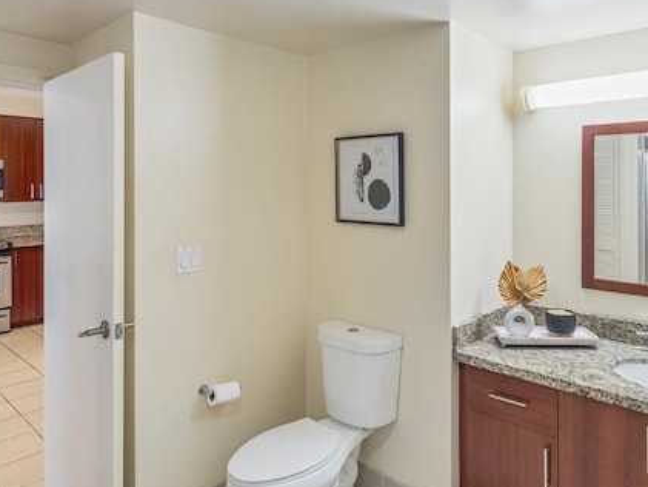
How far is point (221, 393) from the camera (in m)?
2.307
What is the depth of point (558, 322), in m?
2.268
